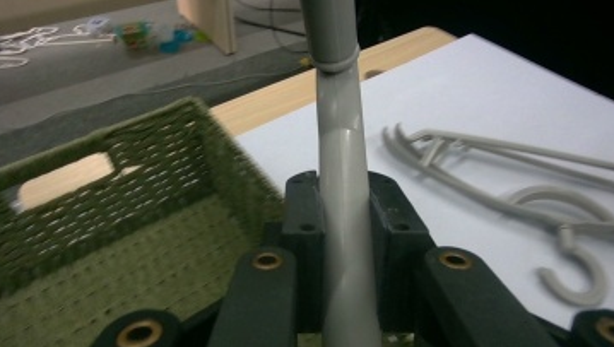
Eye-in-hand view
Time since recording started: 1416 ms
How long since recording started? 1416 ms
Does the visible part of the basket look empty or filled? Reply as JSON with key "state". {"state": "empty"}
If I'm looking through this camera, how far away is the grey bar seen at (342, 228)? Around 9.3cm.
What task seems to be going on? The gripper seems to be handling a grey plastic item, perhaps a clothes hanger, beside a basket.
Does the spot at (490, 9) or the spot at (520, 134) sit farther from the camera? The spot at (490, 9) is farther.
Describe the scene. A black gripper holds a smooth grey bar in the middle of the view. A green woven basket is on the left, and grey plastic hangers lie on a white surface on the right. Behind them is a grey area with a few small, blurry items and some cords.
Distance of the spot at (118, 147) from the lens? It's roughly 33.5cm from the lens.
